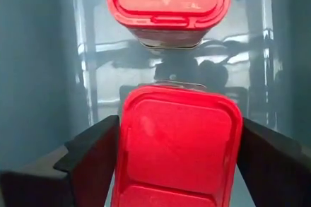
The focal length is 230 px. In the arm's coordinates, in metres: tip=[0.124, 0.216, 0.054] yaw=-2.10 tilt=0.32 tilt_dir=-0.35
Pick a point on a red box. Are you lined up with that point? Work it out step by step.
Red box: at (177, 150)
Going straight down, the gripper lands at: (172, 128)
Gap right in the picture ≈ 0.002 m
Gap up in the picture ≈ -0.005 m
Picture right, in the arm's axes = (cos(yaw), sin(yaw)) = (cos(-2.10), sin(-2.10)) = (-0.505, -0.863)
Picture up, in the arm's axes = (-sin(yaw), cos(yaw)) = (0.863, -0.505)
Move = gap right * picture right + gap up * picture up = 0.002 * (-0.505, -0.863) + (-0.005) * (0.863, -0.505) = (-0.005, 0.001) m
Target = tip + move = (0.124, 0.216) + (-0.005, 0.001) = (0.119, 0.217) m
Distance to move = sqrt((-0.005)^2 + 0.001^2) = 0.005 m
Lined up (within 0.02 m)? 0.005 < 0.02, so yes
